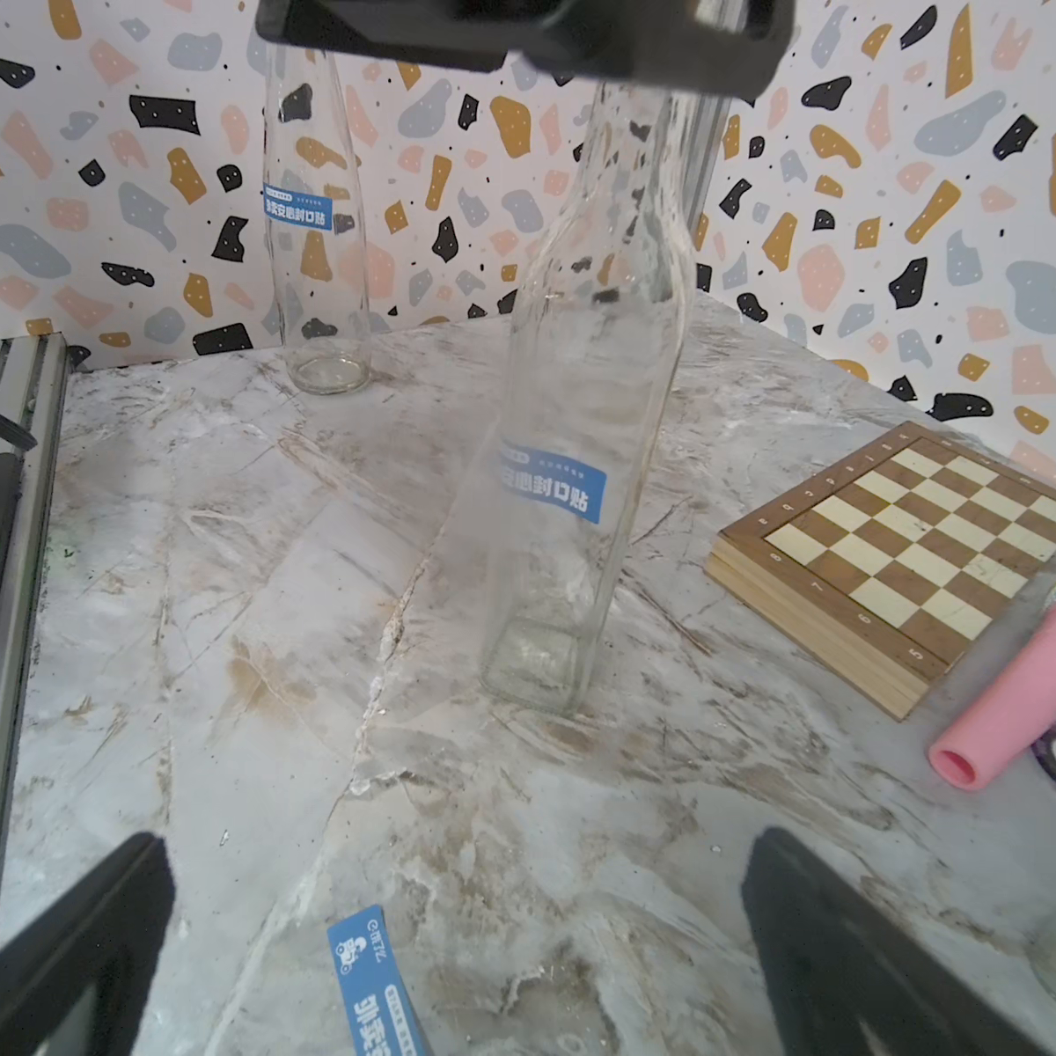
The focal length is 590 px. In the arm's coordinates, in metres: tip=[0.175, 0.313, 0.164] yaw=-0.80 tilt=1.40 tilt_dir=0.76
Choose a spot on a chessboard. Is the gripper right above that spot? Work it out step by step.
Chessboard: at (909, 548)
Spot straight below the gripper: below the picture
Error right in the picture ≈ 0.267 m
Error up in the picture ≈ 0.226 m
Picture right, in the arm's axes = (cos(yaw), sin(yaw)) = (cos(-0.80), sin(-0.80)) = (0.697, -0.717)
Picture up, in the arm's axes = (-sin(yaw), cos(yaw)) = (0.717, 0.697)
Move = error right × picture right + error up × picture up = 0.267 × (0.697, -0.717) + 0.226 × (0.717, 0.697) = (0.348, -0.034) m
Target = tip + move = (0.175, 0.313) + (0.348, -0.034) = (0.523, 0.279) m
Length of the move = √(0.348² + (-0.034)²) = 0.350 m
Lined up (within 0.02 m)? 0.350 ≥ 0.02, so no
